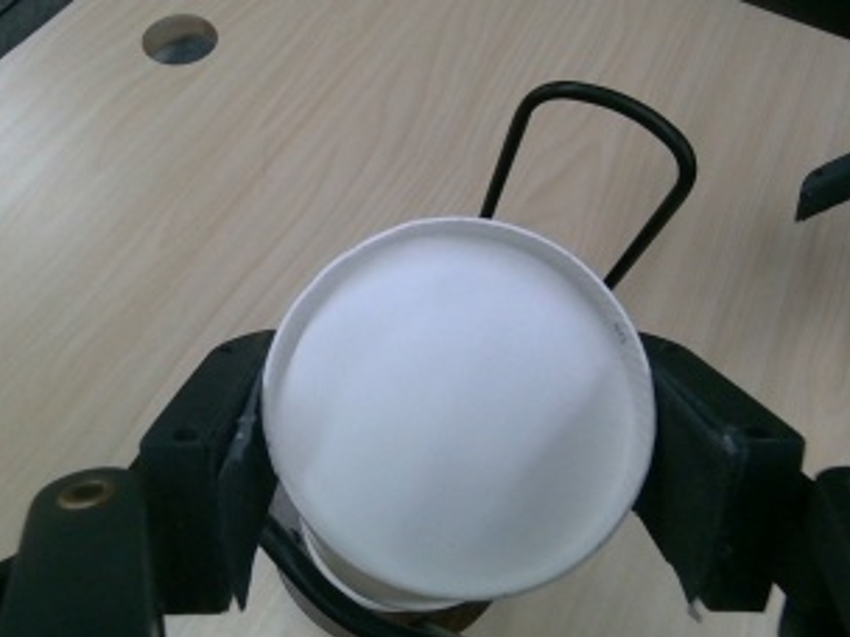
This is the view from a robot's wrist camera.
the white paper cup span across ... 5.2cm.
